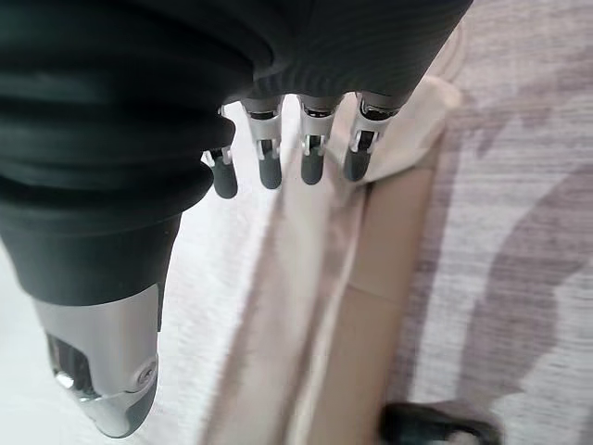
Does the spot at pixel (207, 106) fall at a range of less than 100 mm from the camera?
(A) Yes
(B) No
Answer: A
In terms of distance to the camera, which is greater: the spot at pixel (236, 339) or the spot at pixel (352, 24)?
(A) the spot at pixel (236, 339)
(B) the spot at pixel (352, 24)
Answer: A
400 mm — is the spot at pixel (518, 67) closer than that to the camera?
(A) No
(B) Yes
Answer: A
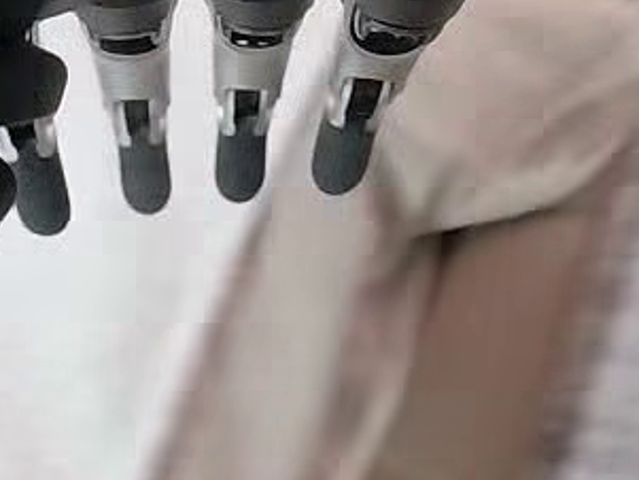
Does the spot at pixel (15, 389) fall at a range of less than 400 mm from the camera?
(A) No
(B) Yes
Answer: B
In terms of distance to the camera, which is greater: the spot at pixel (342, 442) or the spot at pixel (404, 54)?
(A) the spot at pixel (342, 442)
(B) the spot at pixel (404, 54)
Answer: A
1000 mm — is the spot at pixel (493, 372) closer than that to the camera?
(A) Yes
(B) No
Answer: A
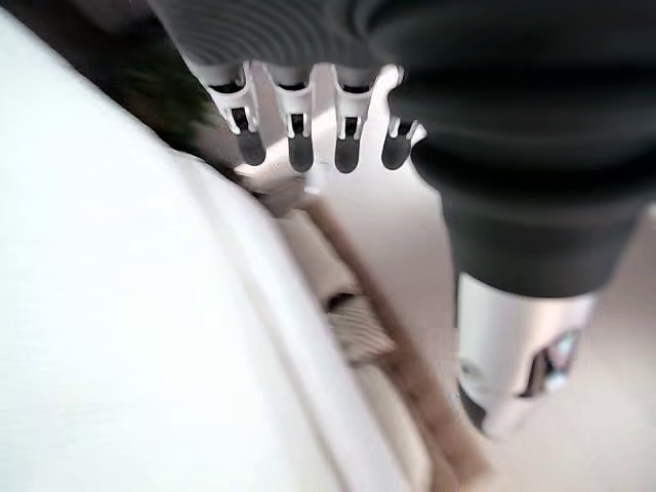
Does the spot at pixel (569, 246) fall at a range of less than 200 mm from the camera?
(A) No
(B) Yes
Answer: B
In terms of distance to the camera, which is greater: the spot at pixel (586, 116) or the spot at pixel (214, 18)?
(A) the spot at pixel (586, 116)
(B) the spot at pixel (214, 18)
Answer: B
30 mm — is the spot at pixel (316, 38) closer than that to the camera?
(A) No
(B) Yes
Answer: A
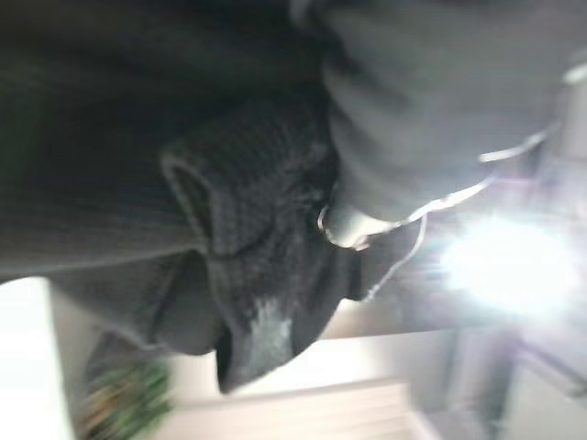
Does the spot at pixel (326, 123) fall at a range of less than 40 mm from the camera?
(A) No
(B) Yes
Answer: A
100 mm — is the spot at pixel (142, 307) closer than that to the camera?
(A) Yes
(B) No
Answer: A
